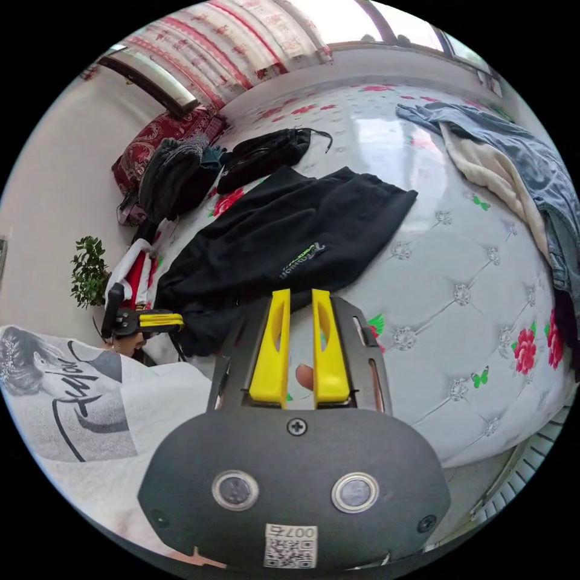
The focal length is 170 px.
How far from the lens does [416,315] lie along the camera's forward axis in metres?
0.244

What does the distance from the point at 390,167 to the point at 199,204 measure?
2.888ft

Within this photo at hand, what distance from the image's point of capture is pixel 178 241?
0.732 meters

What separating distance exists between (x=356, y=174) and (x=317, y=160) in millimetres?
197

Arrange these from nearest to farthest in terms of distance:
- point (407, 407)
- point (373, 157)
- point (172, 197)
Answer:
1. point (407, 407)
2. point (373, 157)
3. point (172, 197)

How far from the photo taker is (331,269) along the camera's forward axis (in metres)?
0.312

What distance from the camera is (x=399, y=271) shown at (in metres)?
0.278

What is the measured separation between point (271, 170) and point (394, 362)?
710 millimetres

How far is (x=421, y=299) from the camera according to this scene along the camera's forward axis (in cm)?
24.7

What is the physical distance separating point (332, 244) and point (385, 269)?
0.115 m

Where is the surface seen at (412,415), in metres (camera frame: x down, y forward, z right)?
(0.200, 0.195, 0.206)

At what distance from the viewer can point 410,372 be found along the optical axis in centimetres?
22.2

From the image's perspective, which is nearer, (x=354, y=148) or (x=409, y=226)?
(x=409, y=226)

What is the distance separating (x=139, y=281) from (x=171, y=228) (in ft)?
1.233

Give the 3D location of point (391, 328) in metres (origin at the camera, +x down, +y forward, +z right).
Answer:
(0.055, 0.258, 0.176)

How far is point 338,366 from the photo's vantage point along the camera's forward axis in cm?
6.9

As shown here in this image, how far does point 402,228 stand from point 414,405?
0.337m

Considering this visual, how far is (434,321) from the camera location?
0.227 metres

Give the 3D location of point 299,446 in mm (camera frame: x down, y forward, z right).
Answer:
(45, 39, 3)

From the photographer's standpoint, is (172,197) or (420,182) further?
(172,197)

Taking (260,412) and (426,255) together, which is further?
(426,255)

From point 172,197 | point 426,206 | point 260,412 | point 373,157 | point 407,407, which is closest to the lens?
point 260,412

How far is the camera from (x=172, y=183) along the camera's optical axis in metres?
0.553
